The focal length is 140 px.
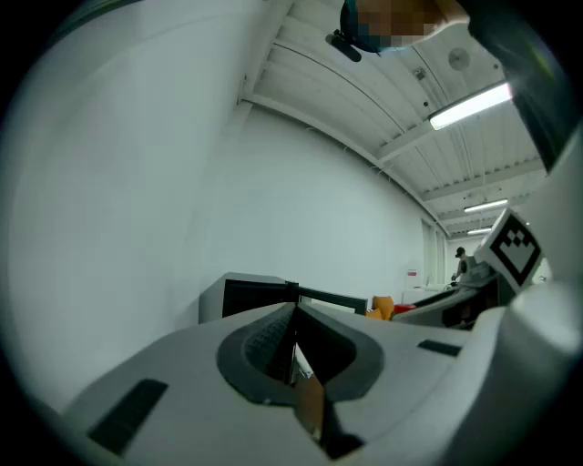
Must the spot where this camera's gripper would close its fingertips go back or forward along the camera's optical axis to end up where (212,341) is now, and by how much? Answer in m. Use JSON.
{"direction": "back", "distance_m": 0.055}

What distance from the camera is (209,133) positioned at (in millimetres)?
758

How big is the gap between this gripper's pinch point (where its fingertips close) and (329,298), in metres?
0.51

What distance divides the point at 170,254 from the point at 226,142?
3.400 ft

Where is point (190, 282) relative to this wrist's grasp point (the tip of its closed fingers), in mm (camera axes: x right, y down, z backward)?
(-672, 273, -639)

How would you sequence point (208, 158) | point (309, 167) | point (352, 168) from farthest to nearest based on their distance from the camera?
point (352, 168), point (309, 167), point (208, 158)

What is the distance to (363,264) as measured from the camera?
155.1cm

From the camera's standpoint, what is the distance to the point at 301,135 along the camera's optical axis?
1.50 m

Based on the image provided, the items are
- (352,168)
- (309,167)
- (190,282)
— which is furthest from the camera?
(352,168)

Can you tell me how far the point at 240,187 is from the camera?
1.07 m

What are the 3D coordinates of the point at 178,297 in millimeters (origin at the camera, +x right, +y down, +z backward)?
(-729, 411, -678)

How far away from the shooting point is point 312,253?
4.146 feet

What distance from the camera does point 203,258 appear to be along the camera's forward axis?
844mm

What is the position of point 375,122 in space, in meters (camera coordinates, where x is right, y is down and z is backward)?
(1.170, -1.560, -1.447)

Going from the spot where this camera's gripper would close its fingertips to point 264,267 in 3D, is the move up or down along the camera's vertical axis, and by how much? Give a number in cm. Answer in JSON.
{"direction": "down", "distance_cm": 21.6}

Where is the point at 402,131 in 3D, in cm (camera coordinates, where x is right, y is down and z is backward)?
(163.5, -151.8, -144.1)

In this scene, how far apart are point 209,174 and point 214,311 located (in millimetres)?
1018

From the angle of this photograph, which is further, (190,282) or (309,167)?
(309,167)

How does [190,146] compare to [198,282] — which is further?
[198,282]

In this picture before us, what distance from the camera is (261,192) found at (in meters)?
1.15

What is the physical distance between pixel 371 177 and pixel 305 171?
4.479ft

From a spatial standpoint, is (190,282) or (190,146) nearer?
(190,146)

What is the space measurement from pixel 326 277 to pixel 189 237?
1.20 m

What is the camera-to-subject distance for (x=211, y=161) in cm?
95.4

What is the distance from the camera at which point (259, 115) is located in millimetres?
1292

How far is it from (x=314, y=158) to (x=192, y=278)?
1.67 meters

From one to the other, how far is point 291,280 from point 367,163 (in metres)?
2.27
